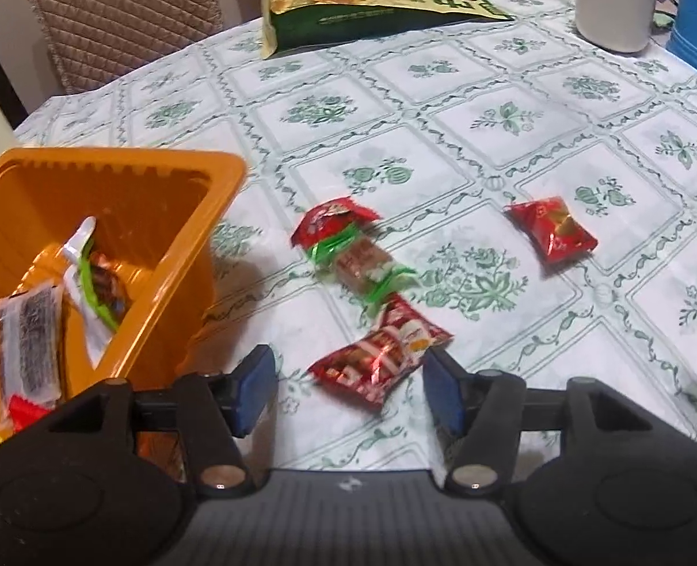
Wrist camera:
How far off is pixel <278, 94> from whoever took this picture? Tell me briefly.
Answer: The depth is 31.1 centimeters.
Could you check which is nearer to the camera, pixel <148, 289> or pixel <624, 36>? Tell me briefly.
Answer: Should be pixel <148, 289>.
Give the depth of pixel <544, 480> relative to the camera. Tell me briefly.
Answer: Pixel <544, 480> sits about 5.7 centimeters away.
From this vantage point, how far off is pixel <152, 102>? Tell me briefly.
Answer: Roughly 34.6 centimeters.
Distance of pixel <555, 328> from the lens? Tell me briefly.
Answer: It's 17.1 centimeters away.
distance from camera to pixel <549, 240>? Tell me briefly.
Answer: It's roughly 17.8 centimeters from the lens.
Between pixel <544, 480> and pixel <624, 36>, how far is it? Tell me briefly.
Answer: Somewhere around 40.6 centimeters.
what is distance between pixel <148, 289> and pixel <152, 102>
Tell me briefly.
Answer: Roughly 29.9 centimeters.
